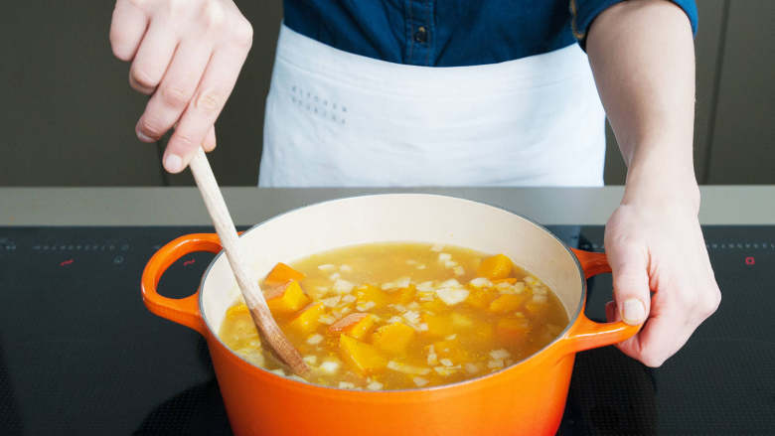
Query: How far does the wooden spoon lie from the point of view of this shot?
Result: 0.644 m
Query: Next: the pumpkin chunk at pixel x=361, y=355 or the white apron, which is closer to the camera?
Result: the pumpkin chunk
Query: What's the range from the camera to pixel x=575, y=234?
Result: 0.901 m
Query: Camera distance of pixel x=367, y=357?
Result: 0.660 m
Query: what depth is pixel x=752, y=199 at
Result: 0.963 m
